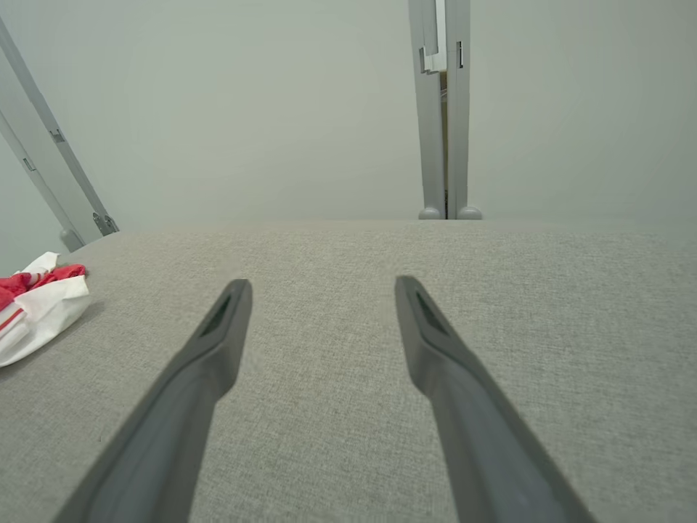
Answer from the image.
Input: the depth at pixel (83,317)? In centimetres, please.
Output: 32.6 cm.
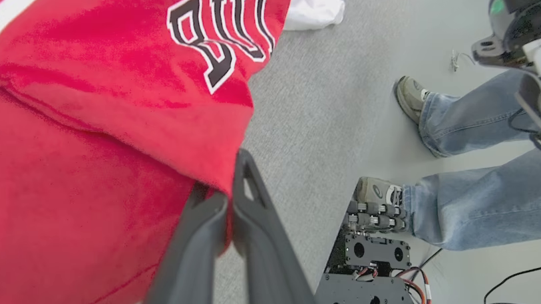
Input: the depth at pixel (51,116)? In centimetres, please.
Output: 14.1 cm.
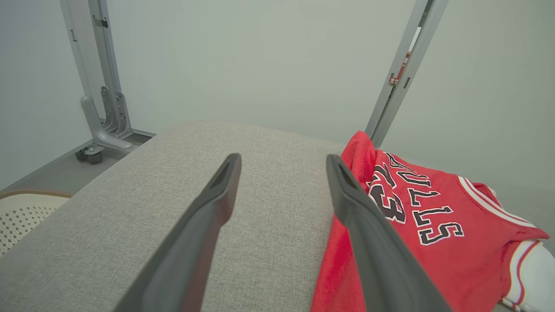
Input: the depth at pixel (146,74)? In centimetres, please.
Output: 78.1 cm.
